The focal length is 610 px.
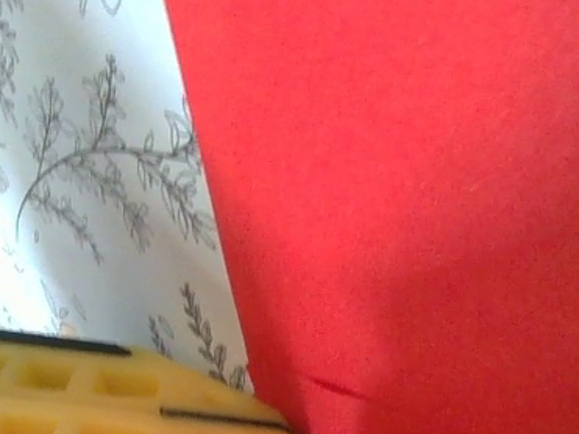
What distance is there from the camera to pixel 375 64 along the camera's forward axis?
66mm

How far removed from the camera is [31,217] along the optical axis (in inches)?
6.33

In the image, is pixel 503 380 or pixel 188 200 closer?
pixel 503 380

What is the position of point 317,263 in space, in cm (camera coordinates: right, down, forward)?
(0.4, 0.6, 8.2)

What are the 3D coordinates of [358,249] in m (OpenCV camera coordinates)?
(0.009, 0.004, 0.075)

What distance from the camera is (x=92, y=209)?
132mm

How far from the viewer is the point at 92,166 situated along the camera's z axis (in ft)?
0.412

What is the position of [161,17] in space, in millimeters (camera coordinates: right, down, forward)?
(-18, -29, 94)

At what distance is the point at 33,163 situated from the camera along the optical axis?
0.486ft

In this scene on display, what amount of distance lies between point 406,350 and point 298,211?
0.076 ft

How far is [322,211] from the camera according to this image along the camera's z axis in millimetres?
78

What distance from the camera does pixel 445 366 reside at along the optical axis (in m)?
0.070

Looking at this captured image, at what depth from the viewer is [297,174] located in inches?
3.16

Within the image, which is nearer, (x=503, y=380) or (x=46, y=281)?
(x=503, y=380)

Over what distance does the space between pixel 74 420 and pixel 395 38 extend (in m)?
0.067

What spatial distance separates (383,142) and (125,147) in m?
0.060

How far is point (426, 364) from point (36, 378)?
6.8cm

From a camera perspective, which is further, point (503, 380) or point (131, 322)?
point (131, 322)

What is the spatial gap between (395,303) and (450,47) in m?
0.031

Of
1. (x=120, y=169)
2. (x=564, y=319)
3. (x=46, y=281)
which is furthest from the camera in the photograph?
(x=46, y=281)

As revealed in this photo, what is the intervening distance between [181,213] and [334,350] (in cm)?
3.8

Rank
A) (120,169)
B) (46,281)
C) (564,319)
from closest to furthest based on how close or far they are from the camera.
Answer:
(564,319) → (120,169) → (46,281)

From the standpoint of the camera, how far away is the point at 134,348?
11.6 centimetres
